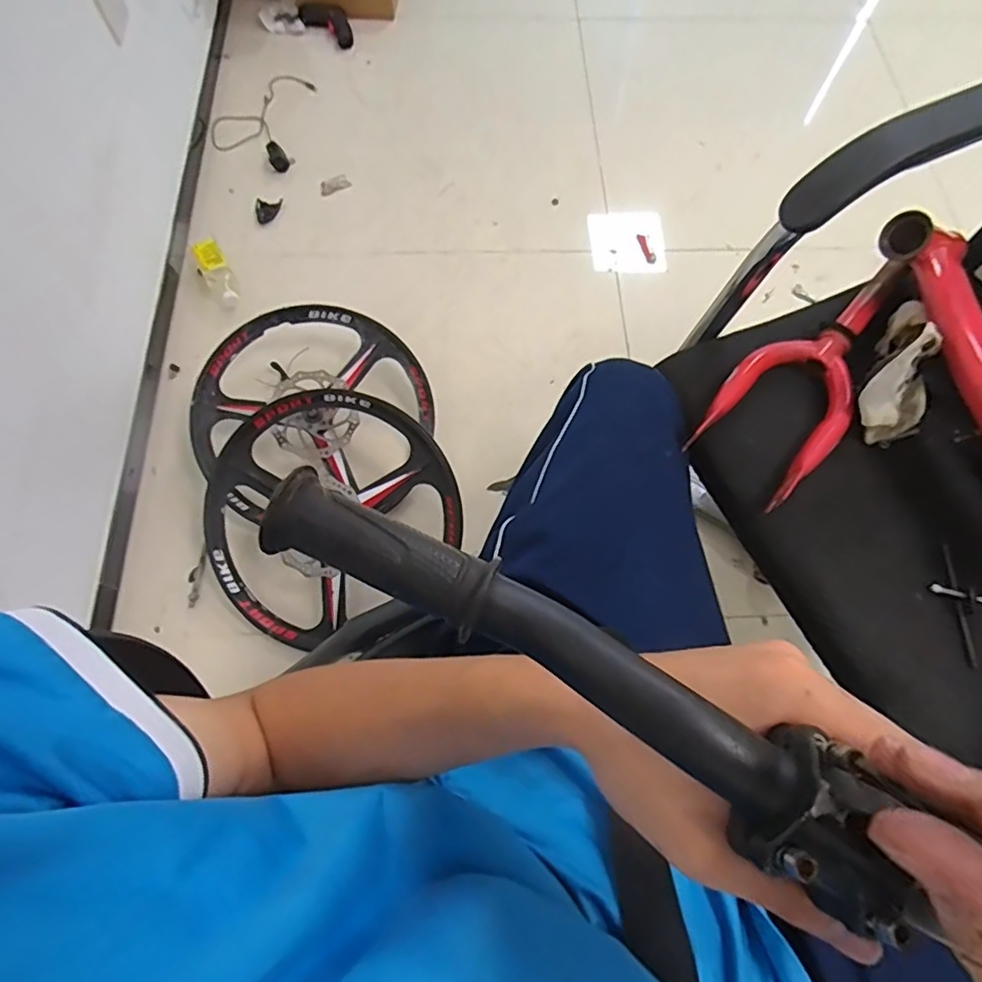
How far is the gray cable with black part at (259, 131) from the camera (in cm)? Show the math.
Opposite edges: (302, 78), (273, 171)
Real size ≈ 23.5 cm
Size in pixels = √((302 − 273)² + (171 − 78)²) = 97 px
Focal length ≈ 590 px
Distance from the camera = focal length × real size ÷ size in pixels = 590 × 23.5 ÷ 97 = 142.9 cm
